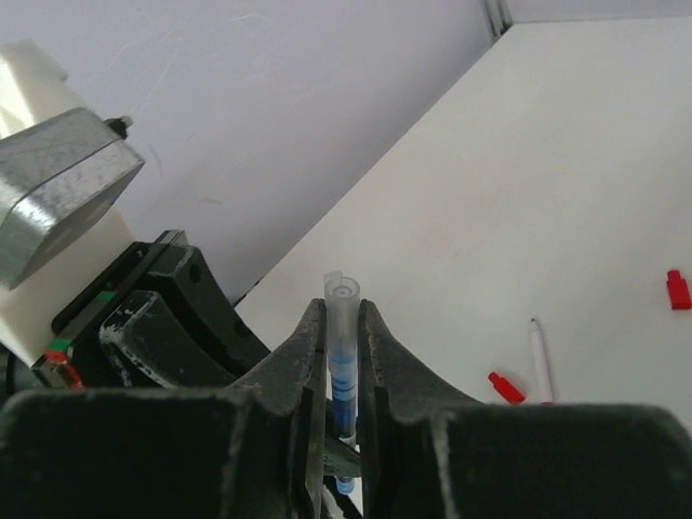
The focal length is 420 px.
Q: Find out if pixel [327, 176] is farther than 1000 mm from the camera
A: No.
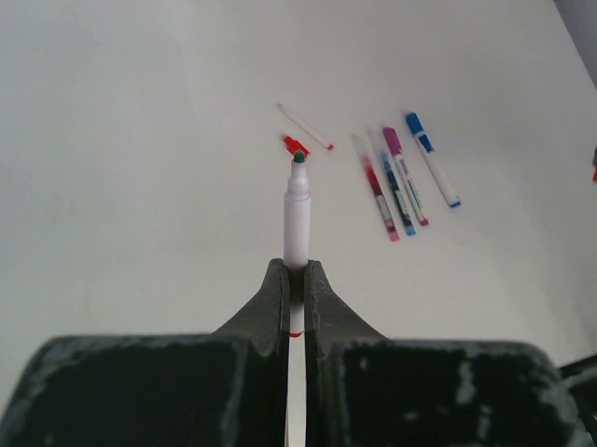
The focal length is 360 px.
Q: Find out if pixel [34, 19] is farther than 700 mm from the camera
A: No.
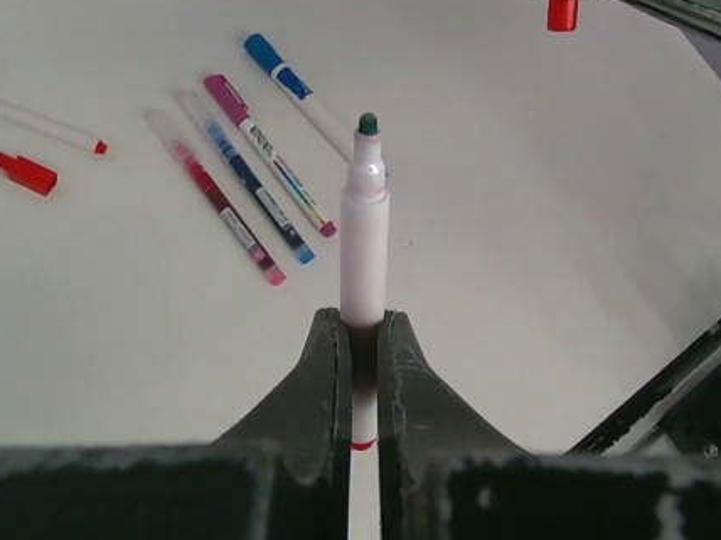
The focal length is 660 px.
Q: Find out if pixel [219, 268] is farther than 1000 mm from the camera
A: No.
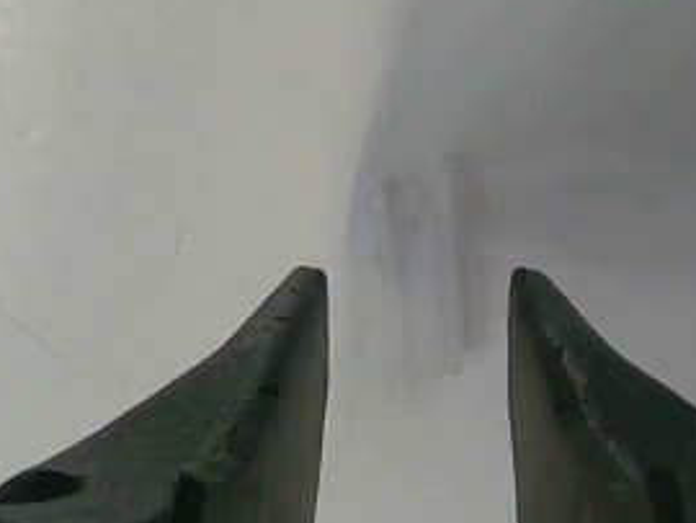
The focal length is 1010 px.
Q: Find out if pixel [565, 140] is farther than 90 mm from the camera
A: Yes.
